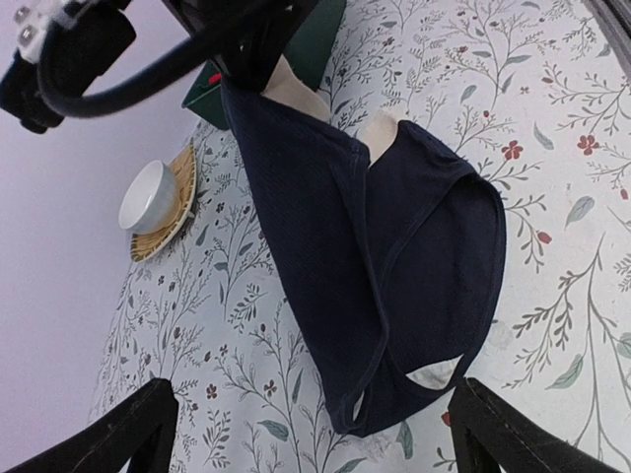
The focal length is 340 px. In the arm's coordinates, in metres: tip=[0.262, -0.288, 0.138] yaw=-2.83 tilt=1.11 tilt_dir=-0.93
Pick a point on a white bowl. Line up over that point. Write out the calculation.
White bowl: at (150, 204)
Spot straight below the gripper: (430, 404)
Gap right in the image ≈ -0.311 m
Gap up in the image ≈ 0.250 m
Image right, in the arm's axes = (cos(yaw), sin(yaw)) = (cos(-2.83), sin(-2.83)) = (-0.952, -0.307)
Image up, in the arm's axes = (-sin(yaw), cos(yaw)) = (0.307, -0.952)
Move = gap right × image right + gap up × image up = -0.311 × (-0.952, -0.307) + 0.250 × (0.307, -0.952) = (0.373, -0.143) m
Goal = tip + move = (0.262, -0.288) + (0.373, -0.143) = (0.635, -0.431) m
Length of the move = √(0.373² + (-0.143)²) = 0.399 m
Lined up to begin with (within 0.02 m)? 0.399 ≥ 0.02, so no
